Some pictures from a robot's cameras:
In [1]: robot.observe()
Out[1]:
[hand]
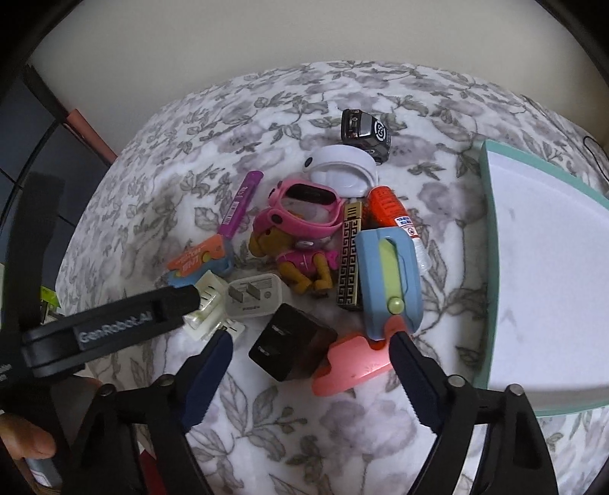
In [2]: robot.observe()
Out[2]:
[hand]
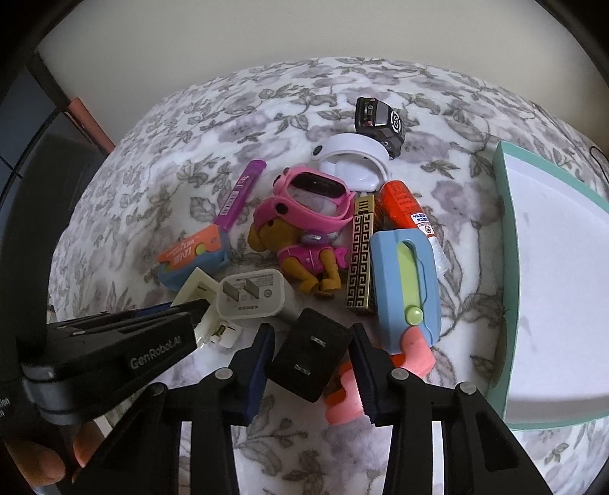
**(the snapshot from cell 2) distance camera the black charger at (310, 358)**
I'd say 9.7 centimetres.

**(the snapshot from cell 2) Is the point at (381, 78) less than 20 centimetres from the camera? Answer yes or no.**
no

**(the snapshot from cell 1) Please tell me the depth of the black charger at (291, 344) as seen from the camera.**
Roughly 11.9 centimetres.

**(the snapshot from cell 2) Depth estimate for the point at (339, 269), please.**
Approximately 15.2 centimetres.

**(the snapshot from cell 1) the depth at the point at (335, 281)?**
Looks like 17.2 centimetres.

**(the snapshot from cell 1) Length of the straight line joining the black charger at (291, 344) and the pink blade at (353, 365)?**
Straight line: 4.3 centimetres.

